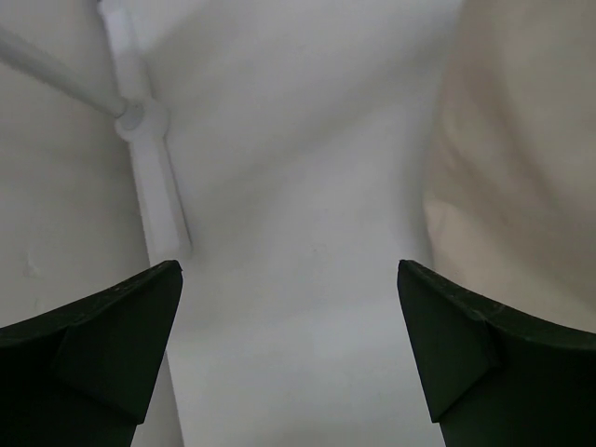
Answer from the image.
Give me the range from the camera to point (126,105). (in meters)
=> Approximately 0.394 meters
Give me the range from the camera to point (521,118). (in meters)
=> Approximately 0.246 meters
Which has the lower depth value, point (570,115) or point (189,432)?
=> Point (570,115)
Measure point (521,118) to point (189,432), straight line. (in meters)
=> Approximately 0.394 meters
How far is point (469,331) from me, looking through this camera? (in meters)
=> Approximately 0.087 meters
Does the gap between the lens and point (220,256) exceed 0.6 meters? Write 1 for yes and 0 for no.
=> 0
